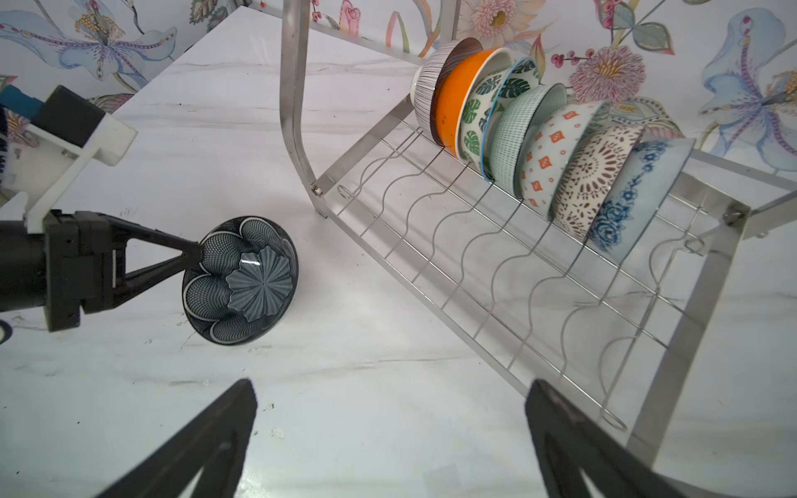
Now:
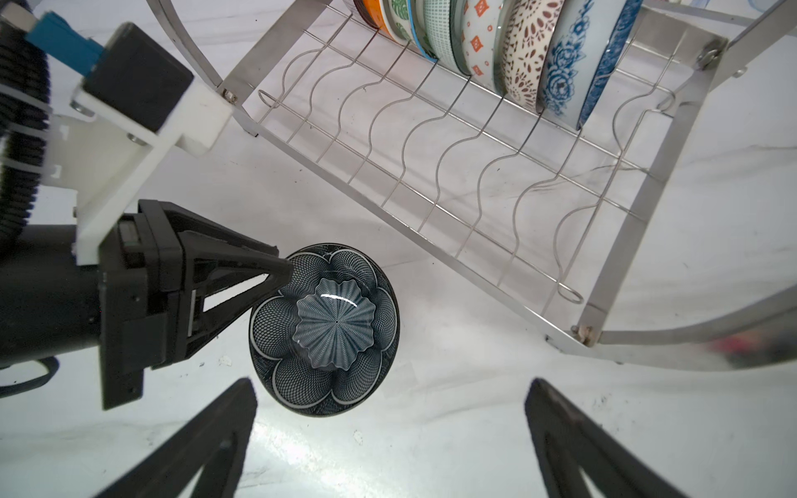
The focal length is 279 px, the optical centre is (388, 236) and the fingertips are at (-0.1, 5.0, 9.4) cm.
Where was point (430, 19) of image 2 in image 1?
[498, 158]
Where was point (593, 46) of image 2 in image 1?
[640, 213]
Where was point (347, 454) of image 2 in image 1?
out of view
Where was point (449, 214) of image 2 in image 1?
[502, 326]
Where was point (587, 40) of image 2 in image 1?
[635, 206]
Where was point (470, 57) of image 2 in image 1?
[528, 191]
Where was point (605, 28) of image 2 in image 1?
[652, 202]
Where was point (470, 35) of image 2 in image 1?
[531, 178]
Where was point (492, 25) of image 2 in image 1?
[553, 178]
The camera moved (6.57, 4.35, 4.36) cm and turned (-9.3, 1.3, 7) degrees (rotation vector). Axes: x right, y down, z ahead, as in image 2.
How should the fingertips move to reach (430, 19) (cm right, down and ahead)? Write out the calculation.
Match in image 1: (498, 158)
Lens distortion: small, but non-square pixels can throw off triangulation
Depth ~ 23.6 cm
Right of the camera ~ 3.6 cm
Down from the camera ~ -17.2 cm
From the fingertips = (right, down, depth) - fingertips = (3.6, -17.2, 23.6) - (-0.1, 5.0, 9.4) = (3.7, -22.2, 14.2) cm
Between the fingers? no
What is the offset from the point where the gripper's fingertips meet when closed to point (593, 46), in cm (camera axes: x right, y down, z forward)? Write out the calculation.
Match in image 1: (640, 213)
Lens distortion: small, but non-square pixels can throw off triangulation
Depth ~ 18.6 cm
Right of the camera ~ 13.8 cm
Down from the camera ~ -11.9 cm
From the fingertips = (right, down, depth) - fingertips = (13.8, -11.9, 18.6) - (-0.1, 5.0, 9.4) = (13.9, -16.9, 9.2) cm
Between the fingers? no
